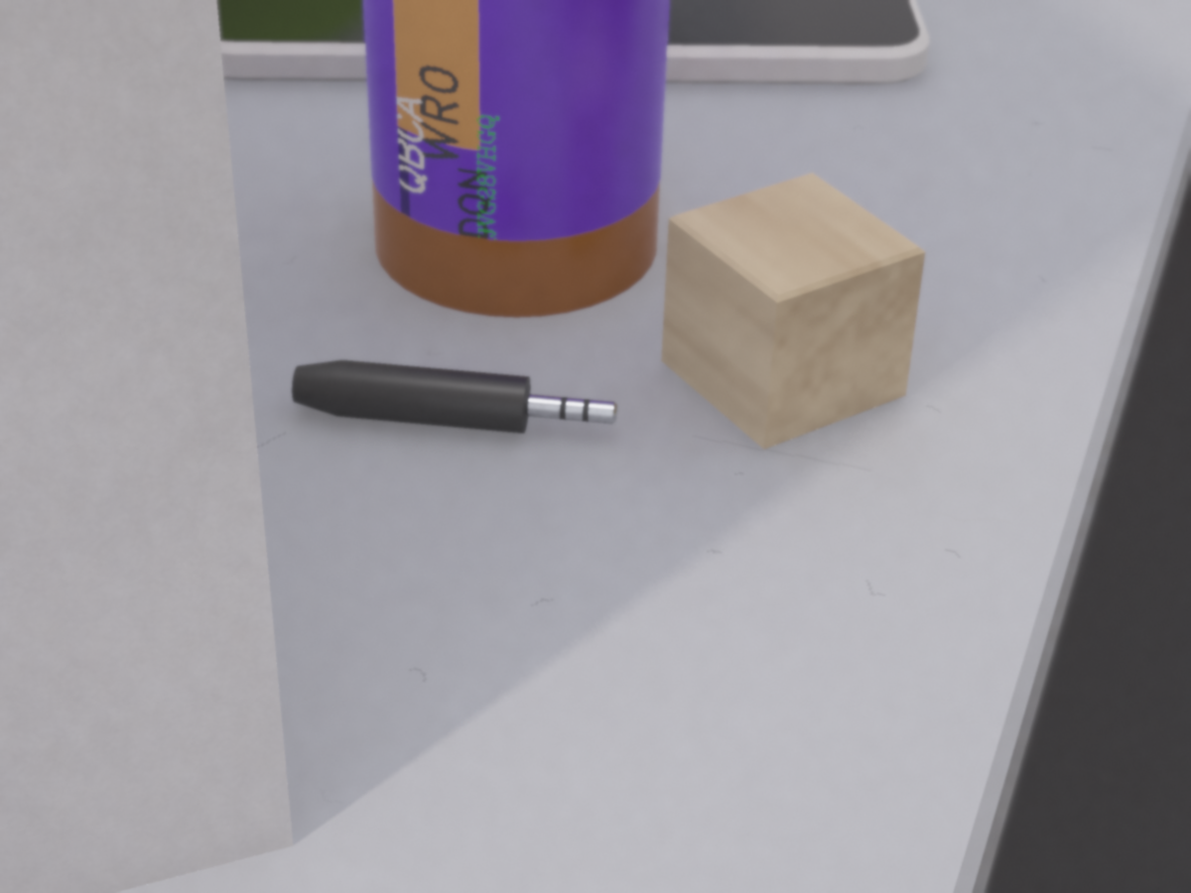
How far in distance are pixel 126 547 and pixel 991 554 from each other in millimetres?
135

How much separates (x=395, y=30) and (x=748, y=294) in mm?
71

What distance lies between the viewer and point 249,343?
0.339m

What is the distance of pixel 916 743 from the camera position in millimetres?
269

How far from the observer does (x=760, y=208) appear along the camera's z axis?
0.323 metres

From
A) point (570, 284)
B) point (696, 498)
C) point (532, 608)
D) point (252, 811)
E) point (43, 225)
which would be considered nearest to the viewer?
point (43, 225)

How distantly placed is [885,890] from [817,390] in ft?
0.304

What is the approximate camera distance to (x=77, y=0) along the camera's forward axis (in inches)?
7.16

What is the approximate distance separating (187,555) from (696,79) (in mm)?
222

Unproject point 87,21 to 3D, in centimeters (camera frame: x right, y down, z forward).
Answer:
(-4.5, -3.7, 18.3)

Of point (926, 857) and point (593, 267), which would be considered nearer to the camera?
point (926, 857)

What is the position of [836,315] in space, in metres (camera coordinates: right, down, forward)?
(0.036, -0.020, 0.311)

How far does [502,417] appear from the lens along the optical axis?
1.036 feet

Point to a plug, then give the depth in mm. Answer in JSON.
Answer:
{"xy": [436, 396], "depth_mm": 316}

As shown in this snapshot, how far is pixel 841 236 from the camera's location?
316 mm

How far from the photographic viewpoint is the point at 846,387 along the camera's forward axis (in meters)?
0.321

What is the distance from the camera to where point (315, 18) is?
0.419 meters

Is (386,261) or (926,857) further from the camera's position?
(386,261)
